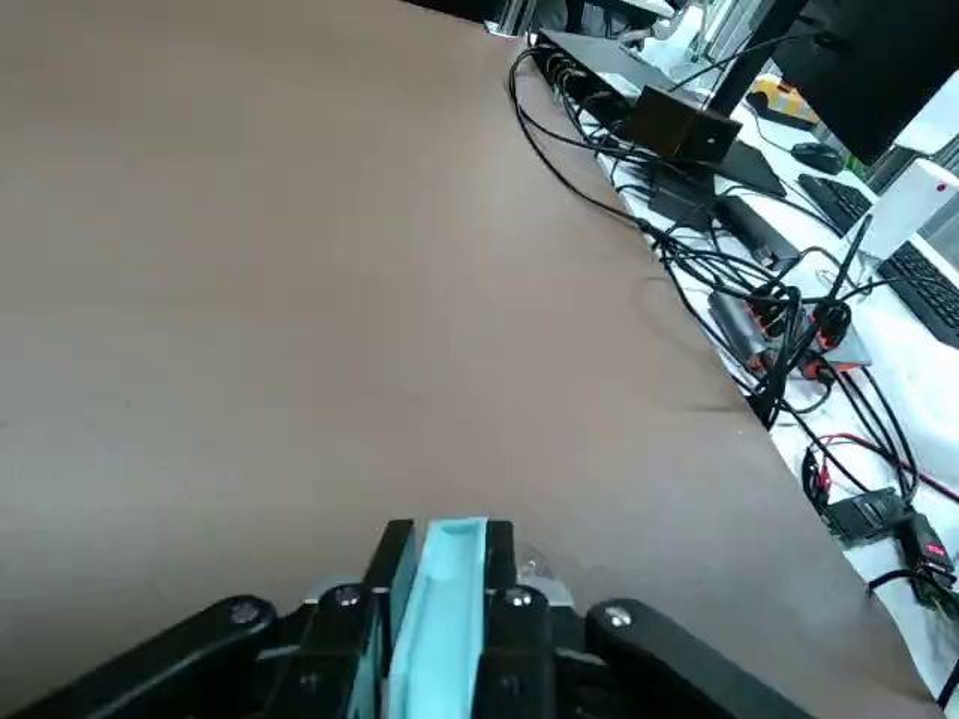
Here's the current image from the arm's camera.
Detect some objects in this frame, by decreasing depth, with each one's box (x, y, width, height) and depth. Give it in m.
1. black computer mouse: [791, 142, 53, 33], 1.142 m
2. black keyboard: [799, 174, 73, 60], 0.997 m
3. black keyboard: [878, 241, 81, 108], 0.866 m
4. black monitor: [710, 0, 249, 163], 0.792 m
5. black power adapter: [715, 196, 84, 72], 0.781 m
6. white router: [844, 159, 115, 102], 0.709 m

